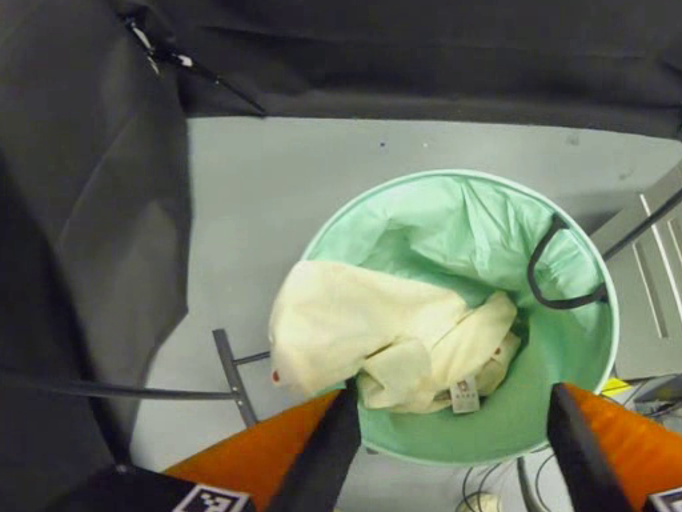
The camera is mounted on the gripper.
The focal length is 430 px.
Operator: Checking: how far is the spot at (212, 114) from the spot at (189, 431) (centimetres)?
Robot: 102.3 cm or so.
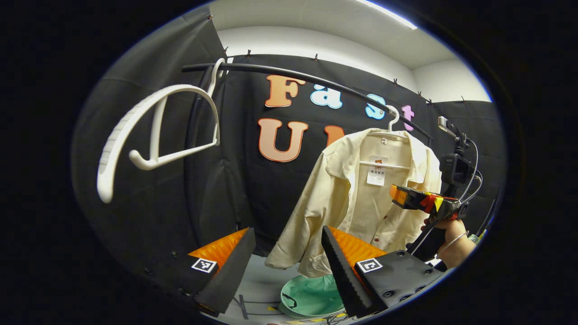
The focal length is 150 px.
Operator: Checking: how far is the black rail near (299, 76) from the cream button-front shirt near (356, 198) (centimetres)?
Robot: 39.8 cm or so.
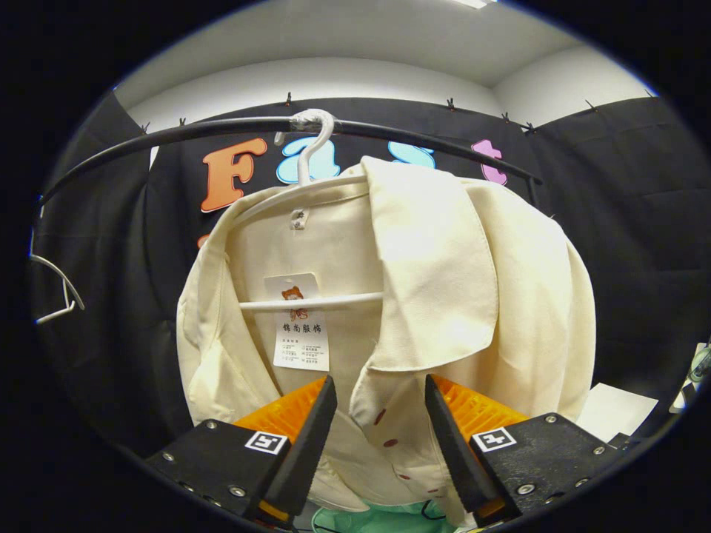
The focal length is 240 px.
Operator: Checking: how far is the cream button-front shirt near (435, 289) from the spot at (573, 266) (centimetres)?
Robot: 10.5 cm or so.
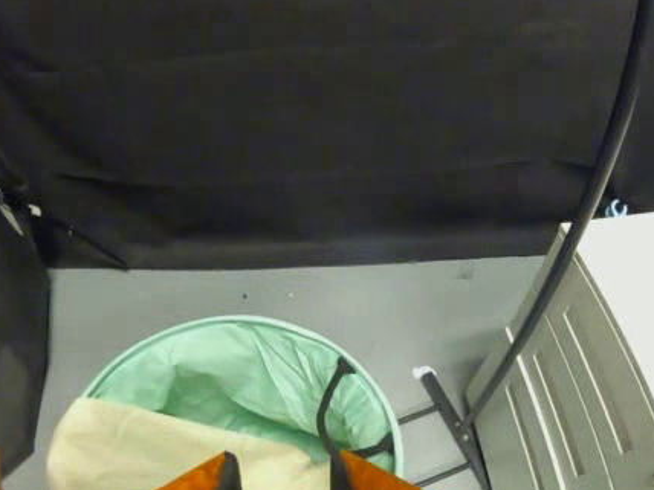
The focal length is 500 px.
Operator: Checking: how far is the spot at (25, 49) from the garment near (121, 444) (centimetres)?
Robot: 86.2 cm or so.
